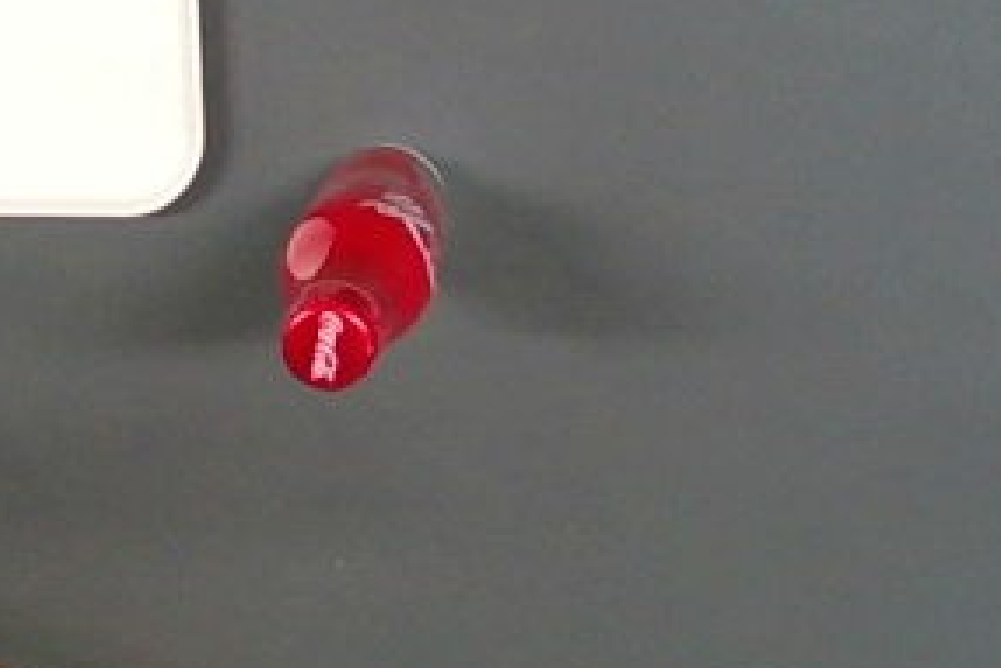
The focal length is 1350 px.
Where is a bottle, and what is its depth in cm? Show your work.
Position in the image: (362, 250)
Endpoints: (284, 266), (434, 272)
Size in pixels = sqrt((434 - 284)**2 + (272 - 266)**2) = 150 px
Physical size ~ 5.0 cm
Distance from the camera = focal length * physical size / size in pixels = 1350 * 5.0 / 150 = 45.0 cm
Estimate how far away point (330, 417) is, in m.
0.583
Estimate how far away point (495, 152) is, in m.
0.552
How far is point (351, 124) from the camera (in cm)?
55.3
